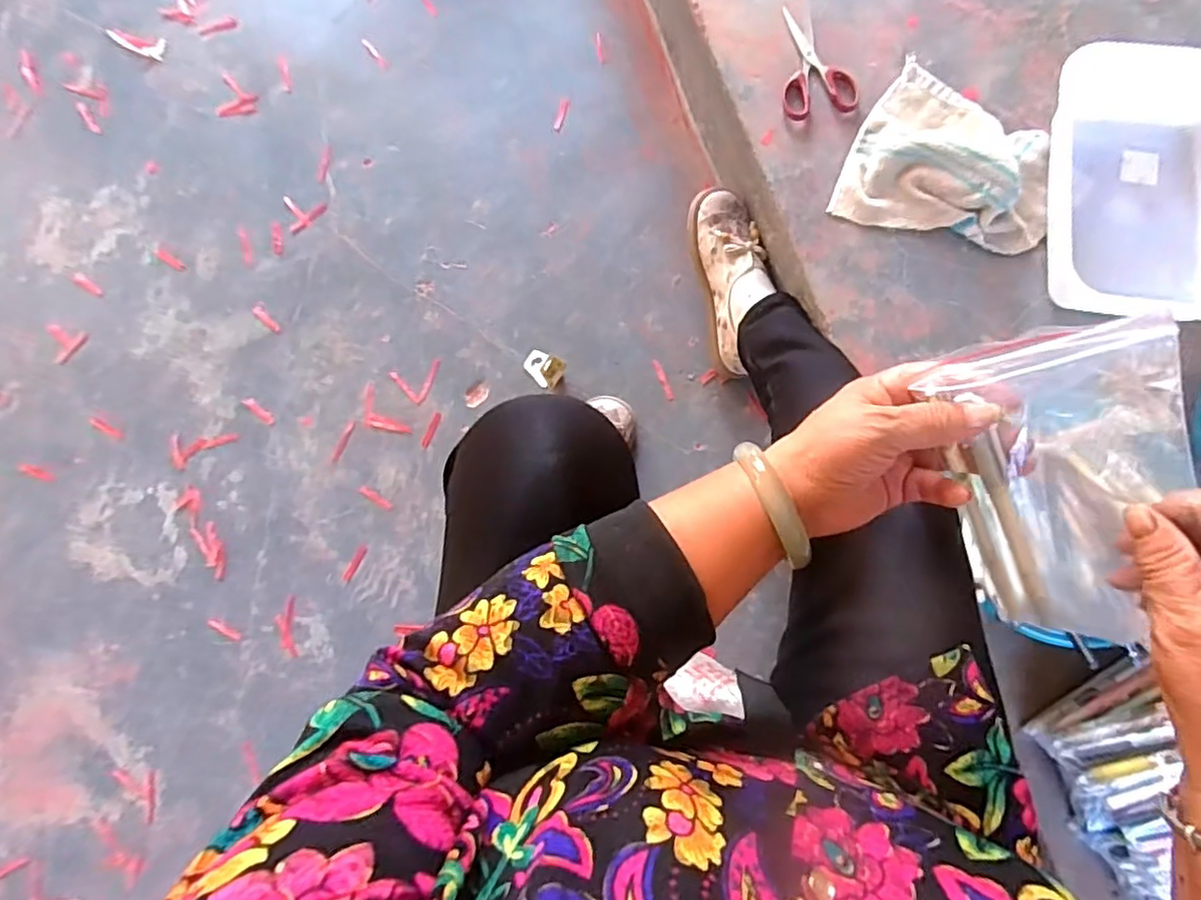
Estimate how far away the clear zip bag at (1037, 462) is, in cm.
31.8
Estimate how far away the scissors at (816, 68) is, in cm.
73.3
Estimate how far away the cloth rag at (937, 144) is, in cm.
68.5
